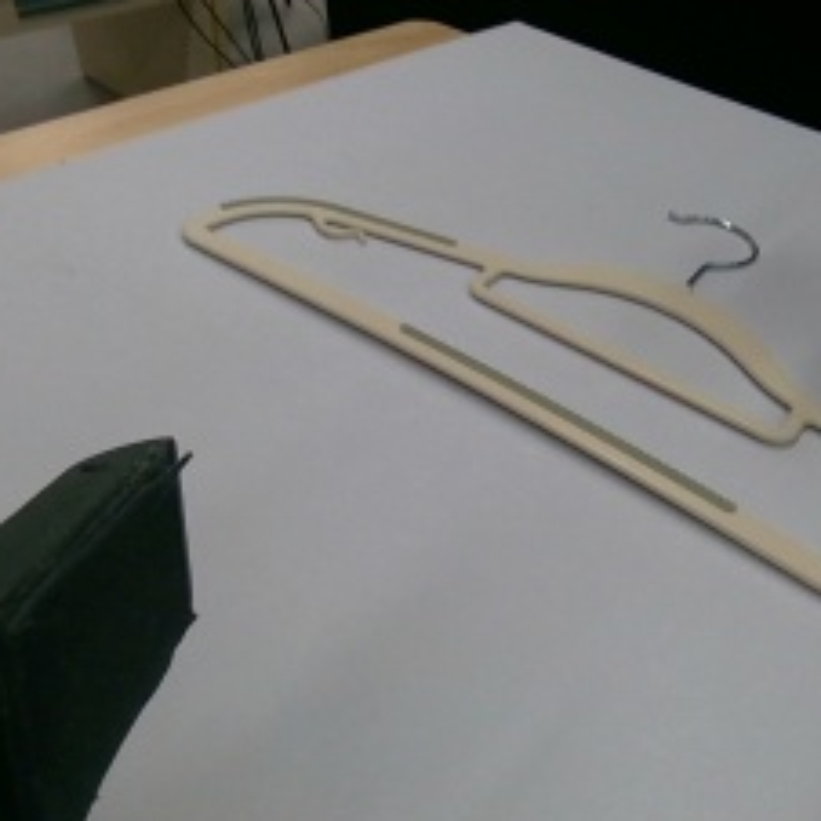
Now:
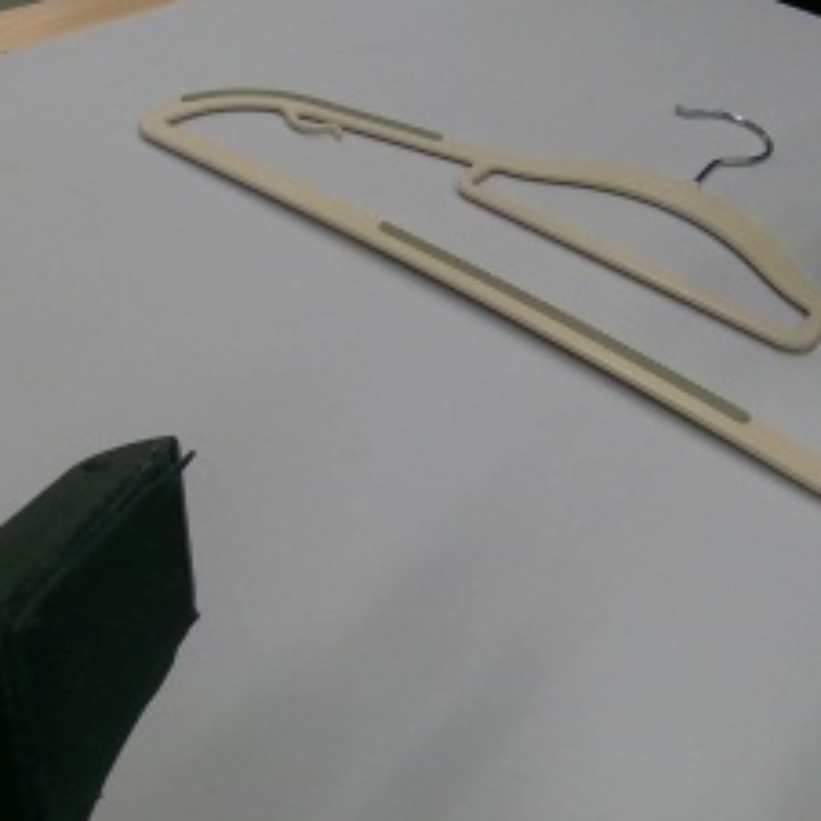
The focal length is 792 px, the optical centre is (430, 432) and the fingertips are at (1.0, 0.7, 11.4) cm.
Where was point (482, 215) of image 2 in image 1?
[493, 316]
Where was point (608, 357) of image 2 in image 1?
[603, 449]
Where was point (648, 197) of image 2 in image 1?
[643, 299]
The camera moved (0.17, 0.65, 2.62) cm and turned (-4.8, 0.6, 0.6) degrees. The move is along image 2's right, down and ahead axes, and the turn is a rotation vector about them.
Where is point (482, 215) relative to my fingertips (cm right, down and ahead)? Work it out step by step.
Match in image 1: (493, 316)
Lens distortion: small
Corrected for the turn = (493, 316) rotated by (4.8, -0.6, -0.6) degrees = (484, 247)
Parallax in y = 247 - 215 = 32 px
Pixels from centre = 247 - 432 = -185 px
Depth = (focal length · move down - pixels from centre · move ahead) / parallax = (792 · 0.65 - (-185) · 2.62) / 32 = (514.8 - (-484.7)) / 32 = 999.5 / 32 = 31.2 cm
Right of the camera = (x - centre x) · depth / focal length = (482 - 430) · 31.2 / 792 = 2.0 cm
Down from the camera = (y - centre y) · depth / focal length = (215 - 432) · 31.2 / 792 = -8.5 cm
Offset = (right, down, depth) - fingertips = (2.0, -8.5, 31.2) - (1.0, 0.7, 11.4) = (1.0, -9.2, 19.8) cm
Between the fingers? no
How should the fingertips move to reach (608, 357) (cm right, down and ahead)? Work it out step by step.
Match in image 1: (603, 449)
Lens distortion: small
Corrected for the turn = (603, 449) rotated by (4.8, -0.6, -0.6) degrees = (594, 381)
Parallax in y = 381 - 357 = 24 px
Pixels from centre = 381 - 432 = -51 px
Depth = (focal length · move down - pixels from centre · move ahead) / parallax = (792 · 0.65 - (-51) · 2.62) / 24 = (514.8 - (-133.62)) / 24 = 648.42 / 24 = 27.0 cm
Right of the camera = (x - centre x) · depth / focal length = (608 - 430) · 27.0 / 792 = 6.1 cm
Down from the camera = (y - centre y) · depth / focal length = (357 - 432) · 27.0 / 792 = -2.6 cm
Offset = (right, down, depth) - fingertips = (6.1, -2.6, 27.0) - (1.0, 0.7, 11.4) = (5.1, -3.3, 15.6) cm
Between the fingers? no
